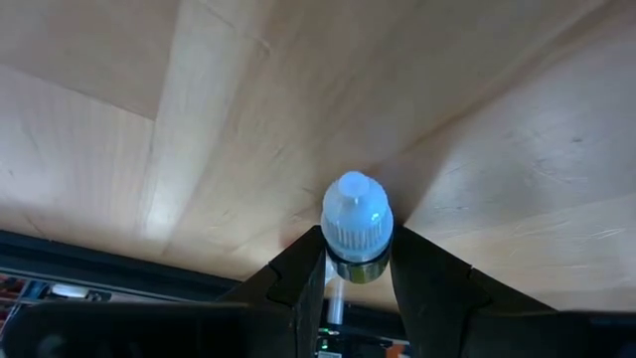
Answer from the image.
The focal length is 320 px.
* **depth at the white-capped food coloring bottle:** 3 inches.
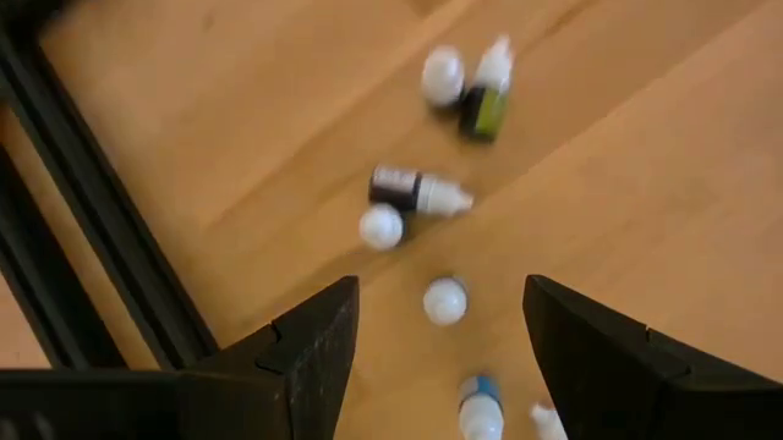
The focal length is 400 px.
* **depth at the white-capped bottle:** 7 inches.
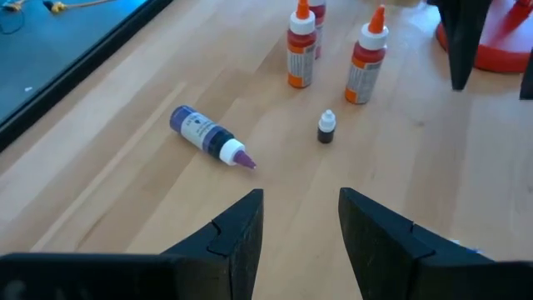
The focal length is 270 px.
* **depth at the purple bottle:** 12 inches.
